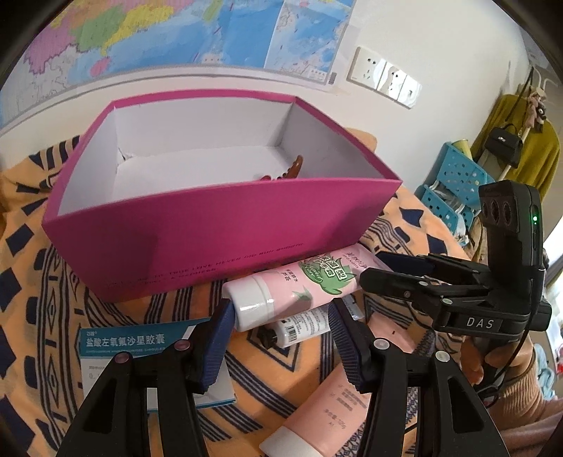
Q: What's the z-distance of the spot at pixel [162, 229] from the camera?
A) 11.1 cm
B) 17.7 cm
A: A
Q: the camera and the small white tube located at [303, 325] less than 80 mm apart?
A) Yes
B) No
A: B
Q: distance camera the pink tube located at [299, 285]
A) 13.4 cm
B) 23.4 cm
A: A
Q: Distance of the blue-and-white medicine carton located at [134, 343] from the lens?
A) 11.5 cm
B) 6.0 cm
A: A
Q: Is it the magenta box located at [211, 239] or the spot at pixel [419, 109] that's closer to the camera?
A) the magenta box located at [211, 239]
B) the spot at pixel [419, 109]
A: A
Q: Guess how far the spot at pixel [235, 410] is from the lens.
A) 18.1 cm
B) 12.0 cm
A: B
